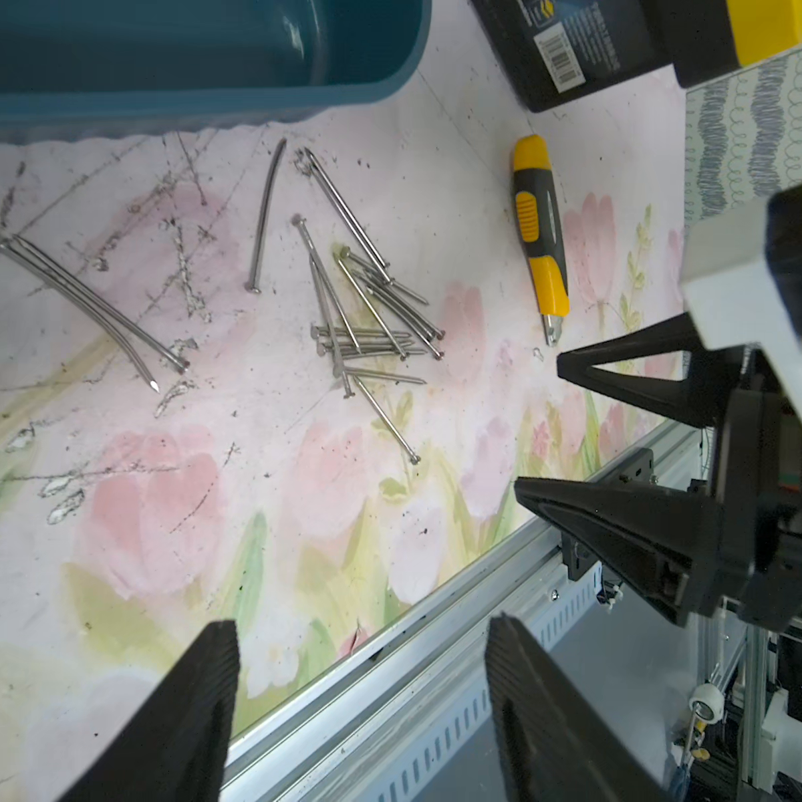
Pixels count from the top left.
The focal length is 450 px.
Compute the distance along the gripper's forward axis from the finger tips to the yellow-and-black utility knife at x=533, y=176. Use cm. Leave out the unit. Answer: 29.8
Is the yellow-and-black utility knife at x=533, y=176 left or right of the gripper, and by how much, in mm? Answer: 126 to the right
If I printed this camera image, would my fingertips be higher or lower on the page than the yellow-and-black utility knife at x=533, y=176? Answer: lower
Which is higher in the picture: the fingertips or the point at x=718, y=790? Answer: the fingertips
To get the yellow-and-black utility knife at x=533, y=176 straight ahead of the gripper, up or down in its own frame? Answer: up
